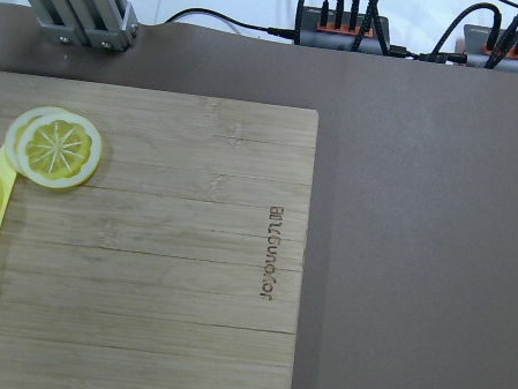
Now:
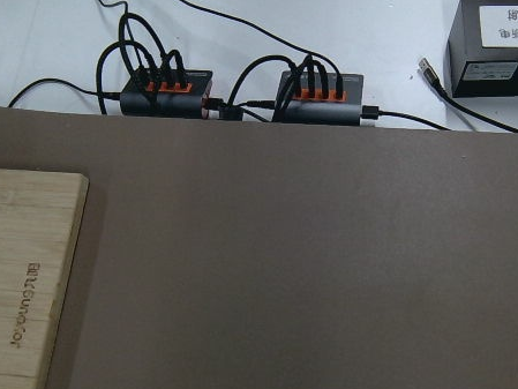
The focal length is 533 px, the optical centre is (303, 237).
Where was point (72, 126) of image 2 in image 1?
[289, 58]
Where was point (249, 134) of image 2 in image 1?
[487, 82]
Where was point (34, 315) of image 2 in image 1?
[284, 265]
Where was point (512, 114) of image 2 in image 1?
out of view
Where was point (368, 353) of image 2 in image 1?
out of view
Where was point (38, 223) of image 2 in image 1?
[276, 162]
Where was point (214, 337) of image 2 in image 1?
[475, 296]
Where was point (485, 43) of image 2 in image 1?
out of view
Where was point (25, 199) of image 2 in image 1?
[257, 134]
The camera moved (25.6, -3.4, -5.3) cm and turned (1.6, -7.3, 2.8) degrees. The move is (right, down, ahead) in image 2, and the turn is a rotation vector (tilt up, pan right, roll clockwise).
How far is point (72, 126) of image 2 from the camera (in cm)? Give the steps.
In image 1: (289, 58)
Lens distortion: small
Without the rotation = (289, 58) rotated by (-1.6, 7.3, -2.8) degrees = (349, 73)
Shift in x = 349 - 72 = 277 px
Pixels from centre = 349 - 303 = 46 px
Depth = (focal length * move right - pixels from centre * move ahead) / shift = (533 * 25.6 - 46 * (-5.3)) / 277 = (13644.8 - (-243.8)) / 277 = 13888.6 / 277 = 50.1 cm
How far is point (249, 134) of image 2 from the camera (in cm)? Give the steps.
In image 1: (487, 82)
Lens distortion: small
Without the rotation = (487, 82) rotated by (-1.6, 7.3, -2.8) degrees = (557, 79)
Shift in x = 557 - 249 = 308 px
Pixels from centre = 557 - 303 = 254 px
Depth = (focal length * move right - pixels from centre * move ahead) / shift = (533 * 25.6 - 254 * (-5.3)) / 308 = (13644.8 - (-1346.2)) / 308 = 14991 / 308 = 48.7 cm
